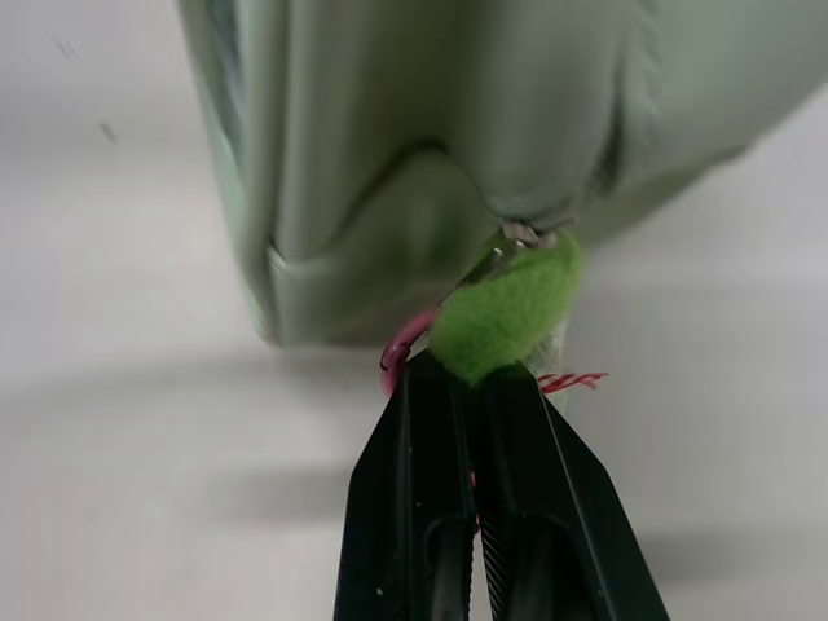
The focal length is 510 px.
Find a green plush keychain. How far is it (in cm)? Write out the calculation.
Pixel: (506, 311)
Edges: (436, 358), (580, 268)
Apparent size = √((580 - 436)² + (358 - 268)²) = 170 px
True size ≈ 2.5 cm
Distance = focal length · true size / apparent size = 510 · 2.5 / 170 = 7.5 cm
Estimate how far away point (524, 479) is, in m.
0.064
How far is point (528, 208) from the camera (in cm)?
7.5
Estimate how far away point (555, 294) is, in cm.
7.4
